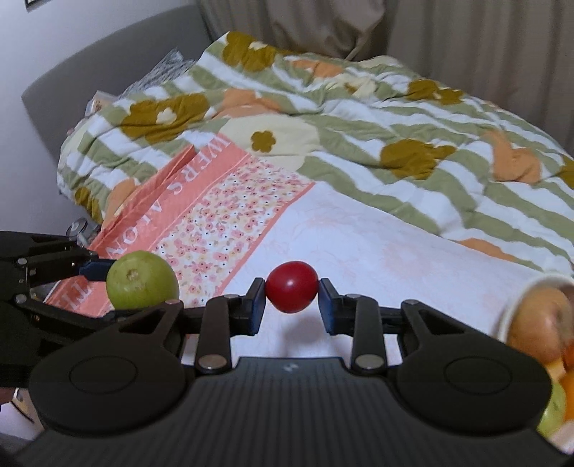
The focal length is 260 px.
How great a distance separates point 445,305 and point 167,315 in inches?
9.34

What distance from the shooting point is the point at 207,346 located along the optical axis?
0.205 ft

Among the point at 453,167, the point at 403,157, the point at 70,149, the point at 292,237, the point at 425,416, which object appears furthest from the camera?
the point at 70,149

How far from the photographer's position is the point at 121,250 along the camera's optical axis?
0.293 metres

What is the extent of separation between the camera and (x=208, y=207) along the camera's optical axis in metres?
0.325

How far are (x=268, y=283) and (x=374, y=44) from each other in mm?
1267

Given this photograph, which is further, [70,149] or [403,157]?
[70,149]

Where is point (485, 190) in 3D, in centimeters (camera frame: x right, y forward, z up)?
(49.2, 53.8, 7.5)

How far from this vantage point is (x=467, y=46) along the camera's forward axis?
776 mm

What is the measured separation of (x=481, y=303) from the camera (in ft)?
0.679

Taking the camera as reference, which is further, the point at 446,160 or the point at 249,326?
the point at 446,160

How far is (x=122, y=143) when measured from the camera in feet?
2.453

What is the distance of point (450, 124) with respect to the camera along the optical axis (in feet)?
2.270

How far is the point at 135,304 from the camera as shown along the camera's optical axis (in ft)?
0.460

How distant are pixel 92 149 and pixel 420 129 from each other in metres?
1.061

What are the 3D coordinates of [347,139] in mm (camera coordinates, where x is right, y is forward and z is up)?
(149, 656, 207)

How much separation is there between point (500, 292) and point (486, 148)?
0.521 m

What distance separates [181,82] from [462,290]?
110.0cm

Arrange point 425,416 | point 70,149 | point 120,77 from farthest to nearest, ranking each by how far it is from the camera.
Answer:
1. point 120,77
2. point 70,149
3. point 425,416

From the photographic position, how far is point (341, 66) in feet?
3.136

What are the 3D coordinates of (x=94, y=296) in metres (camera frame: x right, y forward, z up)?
(-0.239, 0.253, -0.093)

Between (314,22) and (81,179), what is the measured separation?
117.7cm

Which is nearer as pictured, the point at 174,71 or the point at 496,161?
the point at 496,161
